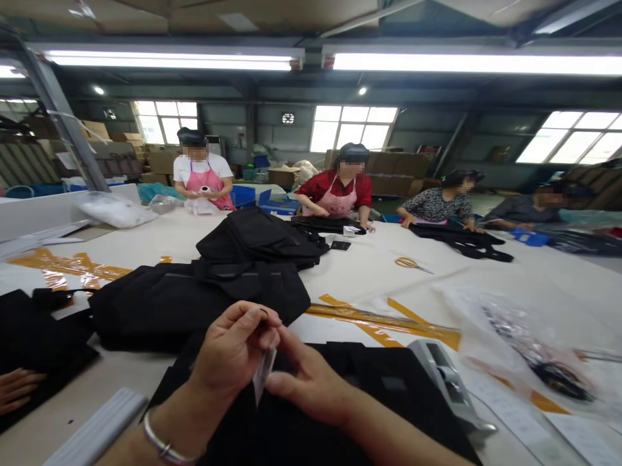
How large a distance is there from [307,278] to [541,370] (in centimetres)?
77.3

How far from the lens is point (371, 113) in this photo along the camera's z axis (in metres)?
7.399

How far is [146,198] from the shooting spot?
2987 millimetres

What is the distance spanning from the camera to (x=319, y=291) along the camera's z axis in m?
0.831

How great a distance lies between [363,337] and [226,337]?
58.3 cm

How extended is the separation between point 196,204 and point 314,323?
57.82 inches

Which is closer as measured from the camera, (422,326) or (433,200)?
(422,326)

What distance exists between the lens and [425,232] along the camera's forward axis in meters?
1.697

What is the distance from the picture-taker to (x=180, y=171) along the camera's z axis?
1497 mm

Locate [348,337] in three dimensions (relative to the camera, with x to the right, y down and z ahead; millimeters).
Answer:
(109, 430, 642)

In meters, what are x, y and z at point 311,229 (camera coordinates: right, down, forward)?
(-0.010, -0.031, 1.355)

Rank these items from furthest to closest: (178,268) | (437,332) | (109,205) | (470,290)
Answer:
1. (109,205)
2. (470,290)
3. (437,332)
4. (178,268)

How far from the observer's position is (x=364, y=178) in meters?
1.455

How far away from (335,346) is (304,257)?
1.524 ft

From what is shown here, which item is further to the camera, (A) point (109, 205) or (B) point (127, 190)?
(B) point (127, 190)

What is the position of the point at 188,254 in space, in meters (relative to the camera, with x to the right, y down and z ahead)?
(-0.645, 0.153, 0.976)

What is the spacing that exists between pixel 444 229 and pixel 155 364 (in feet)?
6.699

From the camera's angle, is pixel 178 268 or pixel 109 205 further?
pixel 109 205

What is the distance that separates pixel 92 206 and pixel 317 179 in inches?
62.20

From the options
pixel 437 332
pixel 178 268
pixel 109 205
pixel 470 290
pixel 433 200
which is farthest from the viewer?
pixel 433 200

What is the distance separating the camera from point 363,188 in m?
1.523

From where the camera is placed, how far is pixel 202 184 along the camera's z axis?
1532mm

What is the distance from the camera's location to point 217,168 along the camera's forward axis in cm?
151.6
